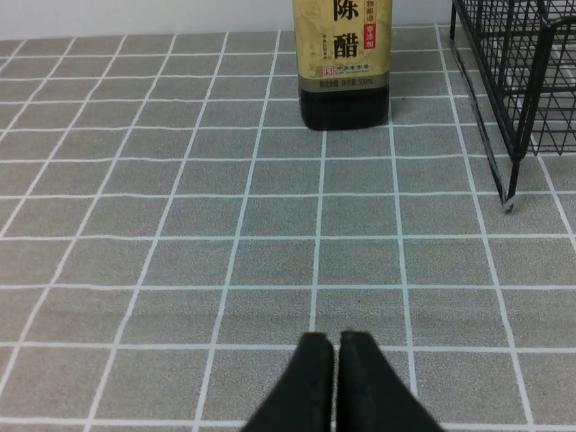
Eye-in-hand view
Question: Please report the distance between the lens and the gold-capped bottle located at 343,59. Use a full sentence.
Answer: The gold-capped bottle located at 343,59 sits 383mm from the camera.

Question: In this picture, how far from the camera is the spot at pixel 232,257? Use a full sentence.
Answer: Measured from the camera, the spot at pixel 232,257 is 334mm away.

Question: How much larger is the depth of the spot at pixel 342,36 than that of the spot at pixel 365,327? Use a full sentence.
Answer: The spot at pixel 342,36 is more remote from the camera than the spot at pixel 365,327 by 83mm.

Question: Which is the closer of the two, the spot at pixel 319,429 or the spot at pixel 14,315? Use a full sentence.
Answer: Of the spot at pixel 319,429 and the spot at pixel 14,315, nearest the camera position is the spot at pixel 319,429.

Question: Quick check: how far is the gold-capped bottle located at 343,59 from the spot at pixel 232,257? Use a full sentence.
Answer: A string stretched from the gold-capped bottle located at 343,59 to the spot at pixel 232,257 would measure 150mm.

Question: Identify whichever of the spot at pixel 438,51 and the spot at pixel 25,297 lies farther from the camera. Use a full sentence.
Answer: For the spot at pixel 438,51 versus the spot at pixel 25,297, the deeper object is the spot at pixel 438,51.

